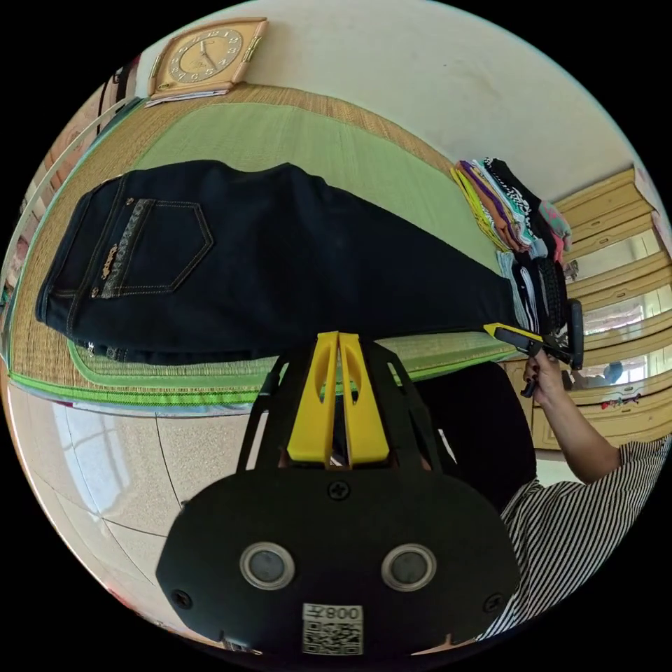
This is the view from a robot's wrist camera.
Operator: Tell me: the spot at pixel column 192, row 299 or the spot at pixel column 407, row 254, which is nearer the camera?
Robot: The spot at pixel column 192, row 299 is nearer.
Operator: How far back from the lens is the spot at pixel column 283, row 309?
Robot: Its depth is about 28.5 centimeters.
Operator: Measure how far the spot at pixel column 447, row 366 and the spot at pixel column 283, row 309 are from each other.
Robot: Around 38.9 centimeters.
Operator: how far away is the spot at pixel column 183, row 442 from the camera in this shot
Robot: I'd say 75.8 centimeters.
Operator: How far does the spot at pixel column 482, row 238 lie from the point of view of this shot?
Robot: It's roughly 73.2 centimeters from the lens.
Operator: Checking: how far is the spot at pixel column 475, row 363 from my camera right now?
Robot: 49.1 centimeters, roughly.
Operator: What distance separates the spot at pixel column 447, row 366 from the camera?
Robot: 43.0 centimeters from the camera.
